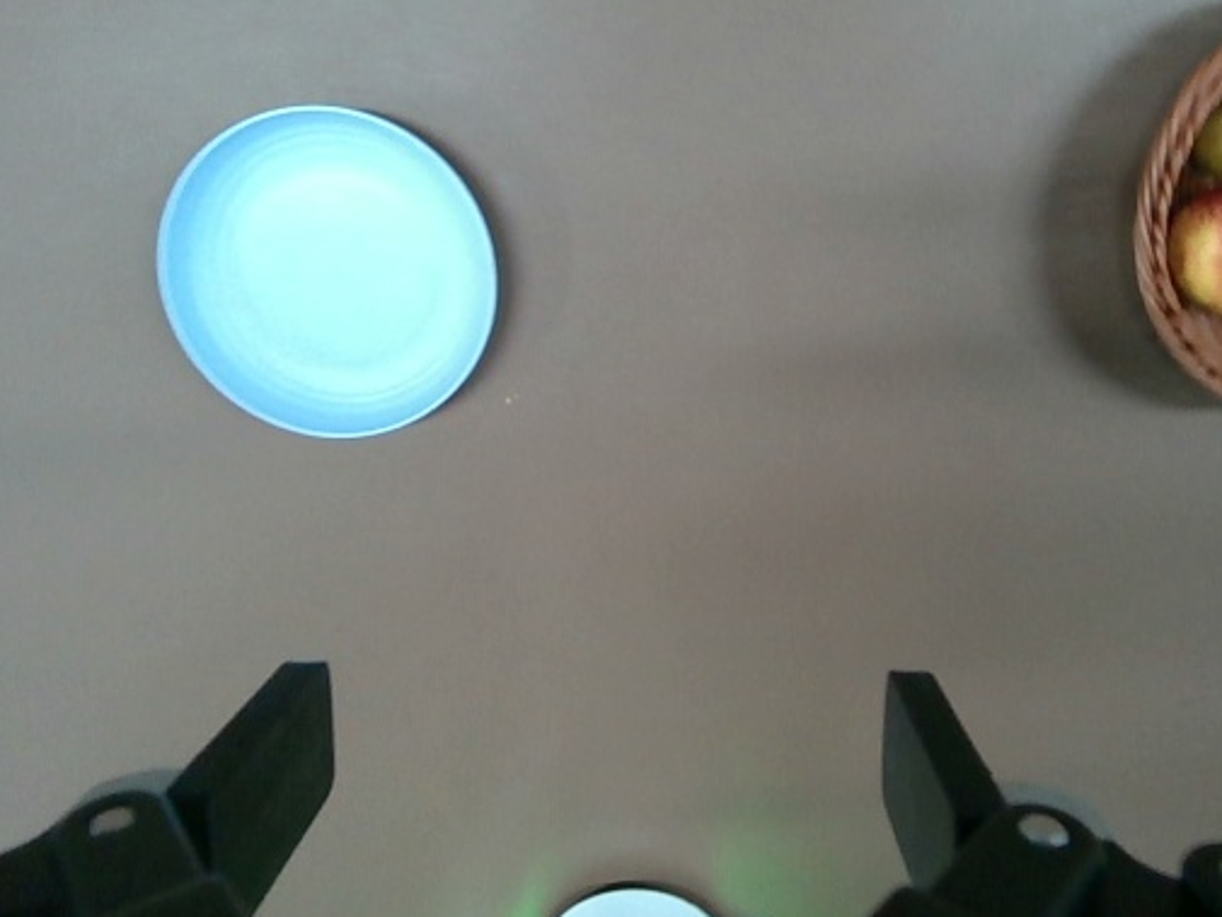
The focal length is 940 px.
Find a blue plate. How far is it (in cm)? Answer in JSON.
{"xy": [325, 252], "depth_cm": 56.9}
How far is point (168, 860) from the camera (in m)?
0.10
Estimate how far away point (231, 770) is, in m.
0.12
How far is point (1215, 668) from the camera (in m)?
0.66
